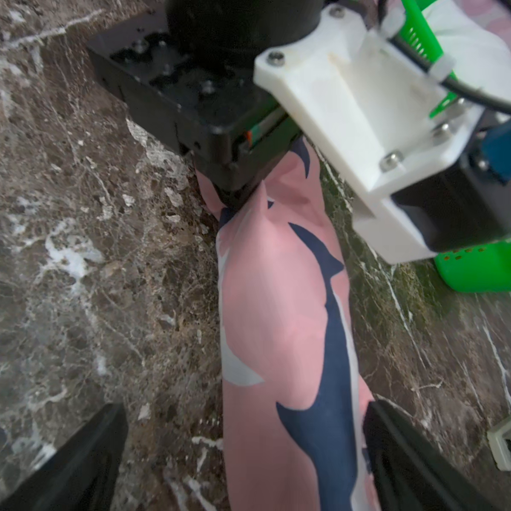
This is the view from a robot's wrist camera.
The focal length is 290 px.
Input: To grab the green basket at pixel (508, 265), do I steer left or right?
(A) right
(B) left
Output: (A) right
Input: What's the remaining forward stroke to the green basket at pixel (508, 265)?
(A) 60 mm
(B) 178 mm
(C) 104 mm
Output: (B) 178 mm
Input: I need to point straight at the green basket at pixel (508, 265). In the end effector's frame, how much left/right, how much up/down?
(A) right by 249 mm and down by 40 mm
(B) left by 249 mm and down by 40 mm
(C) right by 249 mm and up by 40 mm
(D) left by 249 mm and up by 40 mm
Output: (A) right by 249 mm and down by 40 mm
